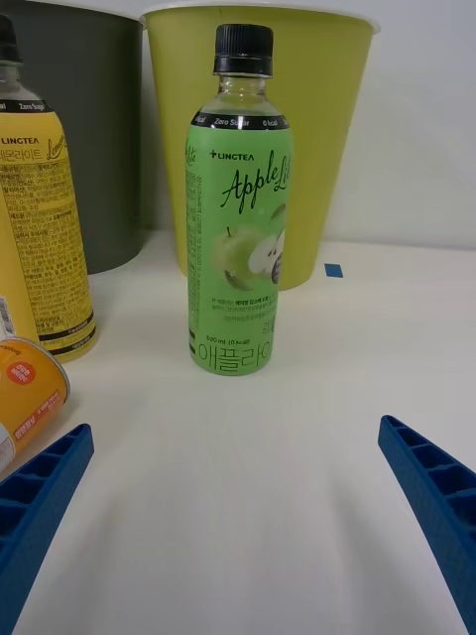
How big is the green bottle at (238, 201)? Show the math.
Actual size ~ 20.4 cm
Endpoints: (238, 25), (238, 374)
Size in the image = 374 - 25 = 349 px
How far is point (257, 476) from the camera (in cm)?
21.0
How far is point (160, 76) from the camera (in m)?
0.323
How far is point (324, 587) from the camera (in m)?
0.164
